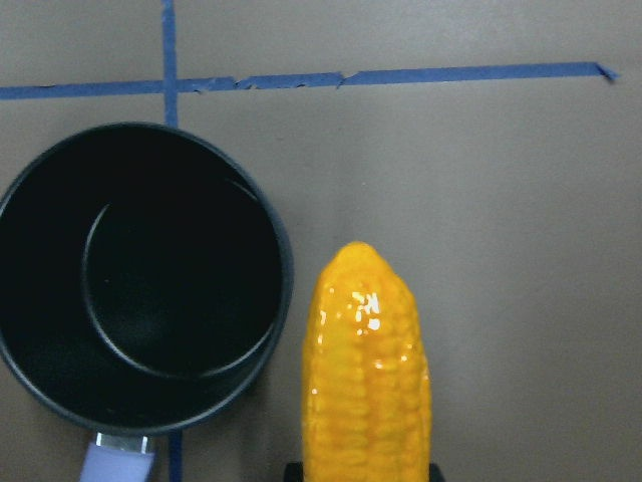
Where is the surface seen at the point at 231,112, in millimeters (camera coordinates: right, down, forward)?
(-68, -94, 345)

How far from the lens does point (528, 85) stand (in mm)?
334

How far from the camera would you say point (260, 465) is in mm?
338

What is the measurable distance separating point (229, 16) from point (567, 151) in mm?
266

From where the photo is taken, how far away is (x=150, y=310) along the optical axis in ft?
1.122

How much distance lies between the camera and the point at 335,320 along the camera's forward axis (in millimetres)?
134

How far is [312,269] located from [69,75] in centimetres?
23.6

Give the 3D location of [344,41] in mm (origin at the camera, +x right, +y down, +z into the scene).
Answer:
(16, -146, 342)

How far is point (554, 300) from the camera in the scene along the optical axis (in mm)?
330

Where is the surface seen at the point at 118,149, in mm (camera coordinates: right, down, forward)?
(-126, -56, 287)

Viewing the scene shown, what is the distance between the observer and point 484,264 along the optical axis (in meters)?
0.333

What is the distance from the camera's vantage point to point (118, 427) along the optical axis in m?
0.258

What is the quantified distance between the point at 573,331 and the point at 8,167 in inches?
17.15

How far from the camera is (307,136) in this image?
0.342 metres

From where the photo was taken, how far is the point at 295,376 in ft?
1.110

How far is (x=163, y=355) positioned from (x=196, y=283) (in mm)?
58

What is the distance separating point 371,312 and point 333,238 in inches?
8.13

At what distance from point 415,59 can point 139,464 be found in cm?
32.8
